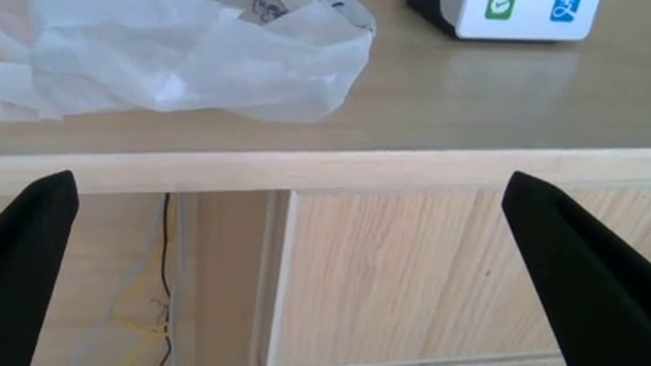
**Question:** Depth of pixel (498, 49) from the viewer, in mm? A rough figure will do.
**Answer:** 374 millimeters

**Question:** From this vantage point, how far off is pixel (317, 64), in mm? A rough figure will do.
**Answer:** 178 millimeters

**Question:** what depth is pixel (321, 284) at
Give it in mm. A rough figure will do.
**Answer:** 285 millimeters

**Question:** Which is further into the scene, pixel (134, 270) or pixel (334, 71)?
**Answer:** pixel (134, 270)

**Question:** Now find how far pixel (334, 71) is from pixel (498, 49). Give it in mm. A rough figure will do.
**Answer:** 227 millimeters

